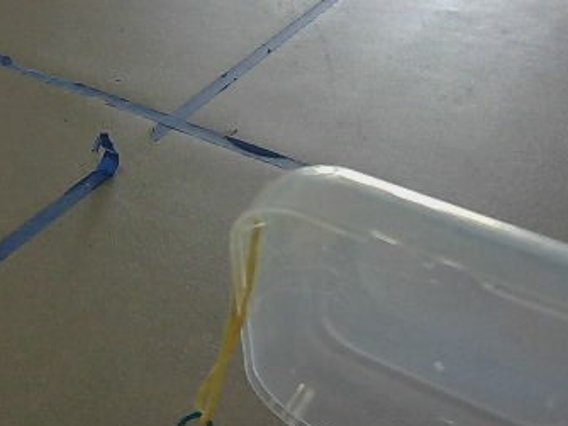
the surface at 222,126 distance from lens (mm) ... 463
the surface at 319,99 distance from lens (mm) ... 495
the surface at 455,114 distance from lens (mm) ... 488
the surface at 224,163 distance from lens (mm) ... 431
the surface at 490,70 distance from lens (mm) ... 535
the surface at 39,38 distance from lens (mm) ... 541
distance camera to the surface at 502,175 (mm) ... 437
